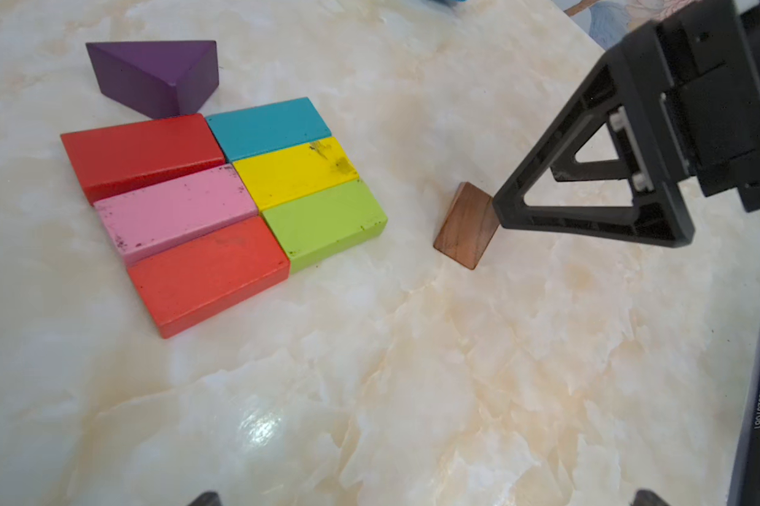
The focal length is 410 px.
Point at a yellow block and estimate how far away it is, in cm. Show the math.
Location: (282, 176)
Edges: (246, 187), (344, 153)
Size in the image = √((344 − 246)² + (187 − 153)²) = 104 px
Real size ≈ 5.7 cm
Depth = focal length × real size ÷ size in the image = 410 × 5.7 ÷ 104 = 22.5 cm
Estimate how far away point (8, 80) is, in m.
0.201
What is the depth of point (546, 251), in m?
0.288
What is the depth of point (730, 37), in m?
0.121
